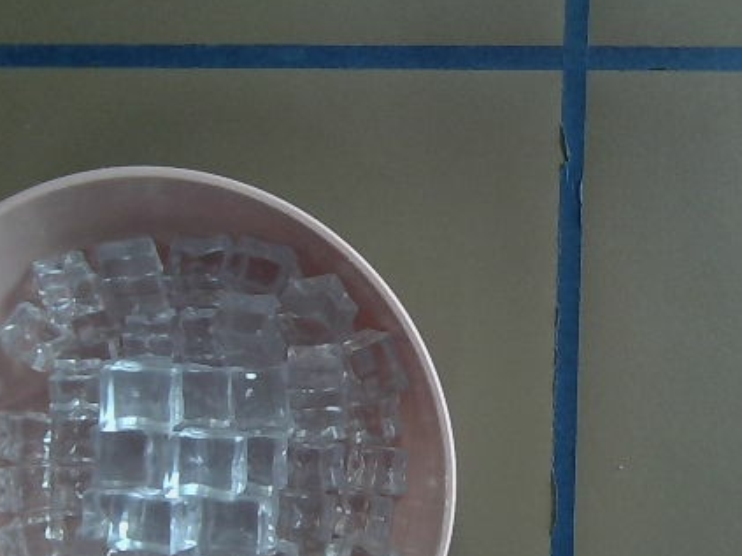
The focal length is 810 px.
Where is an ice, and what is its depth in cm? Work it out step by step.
Location: (30, 339)
Opposite edges: (8, 319), (57, 356)
Apparent size = √((57 − 8)² + (356 − 319)²) = 61 px
Actual size ≈ 2.2 cm
Distance from the camera = focal length × actual size / apparent size = 810 × 2.2 / 61 = 29.2 cm
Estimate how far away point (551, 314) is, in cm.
35.4
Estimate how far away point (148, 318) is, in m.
0.311
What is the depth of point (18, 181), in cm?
36.0
